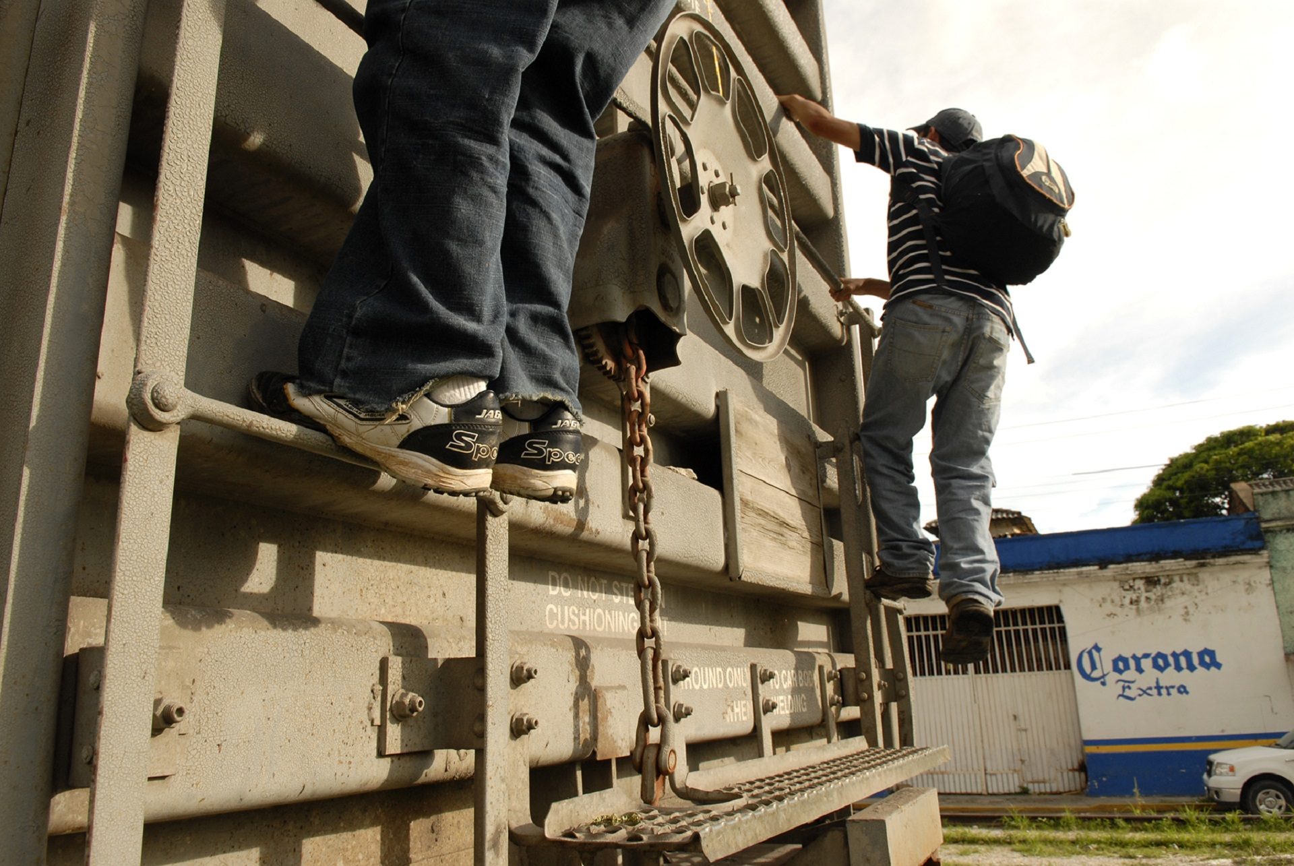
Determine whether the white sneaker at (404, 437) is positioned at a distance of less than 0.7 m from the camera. no
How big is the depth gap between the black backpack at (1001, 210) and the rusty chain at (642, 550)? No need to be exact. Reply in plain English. Behind the rusty chain at (642, 550), at a greater camera distance, sits the black backpack at (1001, 210), by 1.0 m.
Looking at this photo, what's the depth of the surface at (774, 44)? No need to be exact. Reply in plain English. The surface at (774, 44) is at a depth of 3.7 m.
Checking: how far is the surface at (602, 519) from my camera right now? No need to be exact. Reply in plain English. The z-distance from the camera to the surface at (602, 519) is 2.2 m.
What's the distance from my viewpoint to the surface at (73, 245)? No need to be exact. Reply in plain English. From the viewpoint of this photo, the surface at (73, 245) is 1.5 m away.
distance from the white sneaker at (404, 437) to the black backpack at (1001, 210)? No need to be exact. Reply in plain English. A string stretched from the white sneaker at (404, 437) to the black backpack at (1001, 210) would measure 1.9 m.
